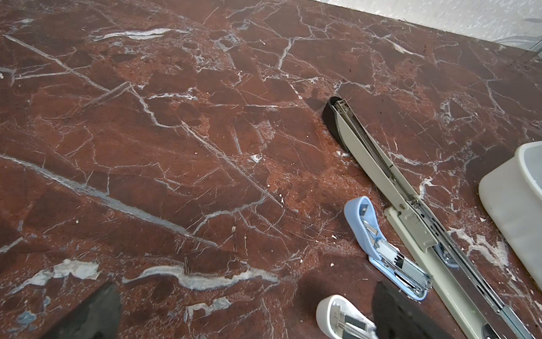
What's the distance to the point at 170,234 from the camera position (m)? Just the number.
0.220
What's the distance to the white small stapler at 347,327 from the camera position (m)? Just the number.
0.208
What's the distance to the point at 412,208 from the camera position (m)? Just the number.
0.283
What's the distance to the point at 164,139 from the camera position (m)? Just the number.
0.260
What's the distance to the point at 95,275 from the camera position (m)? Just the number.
0.189
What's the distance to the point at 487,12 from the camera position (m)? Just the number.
0.625
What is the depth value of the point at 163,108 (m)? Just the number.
0.277
